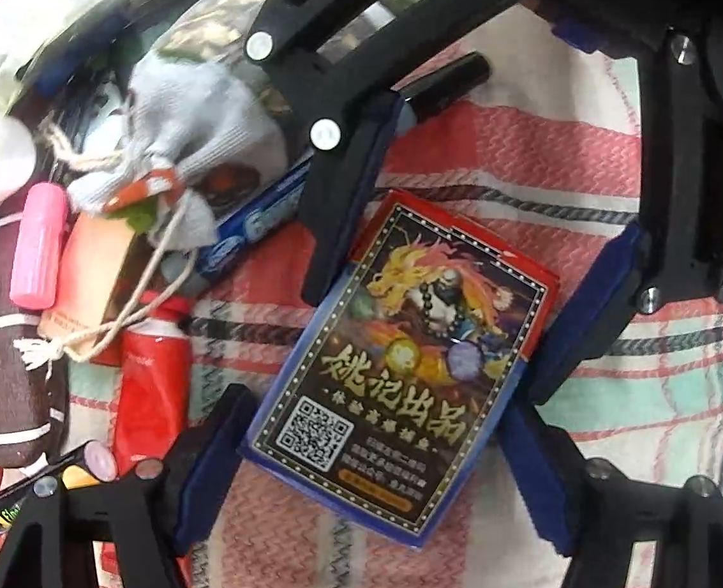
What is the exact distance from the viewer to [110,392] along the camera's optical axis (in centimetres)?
13.1

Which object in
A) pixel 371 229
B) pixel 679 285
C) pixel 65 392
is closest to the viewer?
pixel 679 285

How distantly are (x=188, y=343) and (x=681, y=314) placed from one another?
0.201m

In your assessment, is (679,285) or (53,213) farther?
(53,213)

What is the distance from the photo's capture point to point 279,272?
0.138 m

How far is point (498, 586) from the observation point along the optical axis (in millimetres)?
115

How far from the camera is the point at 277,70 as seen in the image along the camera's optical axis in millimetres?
81

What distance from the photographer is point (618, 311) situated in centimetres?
8.6

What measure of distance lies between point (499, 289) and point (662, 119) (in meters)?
0.065

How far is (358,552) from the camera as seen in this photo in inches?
4.72

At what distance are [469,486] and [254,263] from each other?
0.111 metres

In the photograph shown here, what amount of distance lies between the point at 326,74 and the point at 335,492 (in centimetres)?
10.2

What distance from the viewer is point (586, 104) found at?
5.79 inches

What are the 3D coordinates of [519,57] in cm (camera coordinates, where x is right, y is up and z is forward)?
(7.6, 11.5, 15.3)

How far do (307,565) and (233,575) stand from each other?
3.2 cm

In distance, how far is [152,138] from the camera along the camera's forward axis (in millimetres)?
101

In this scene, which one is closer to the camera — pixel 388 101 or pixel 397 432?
pixel 388 101

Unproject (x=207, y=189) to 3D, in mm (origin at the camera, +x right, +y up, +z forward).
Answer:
(-50, 33, 116)

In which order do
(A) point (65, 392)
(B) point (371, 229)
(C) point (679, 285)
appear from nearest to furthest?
(C) point (679, 285) < (B) point (371, 229) < (A) point (65, 392)

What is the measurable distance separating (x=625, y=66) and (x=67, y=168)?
28.6 centimetres

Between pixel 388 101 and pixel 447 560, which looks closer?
pixel 388 101

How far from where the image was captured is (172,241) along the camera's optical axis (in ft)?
0.378

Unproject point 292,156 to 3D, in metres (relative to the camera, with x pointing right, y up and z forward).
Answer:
(-0.025, 0.049, 0.131)
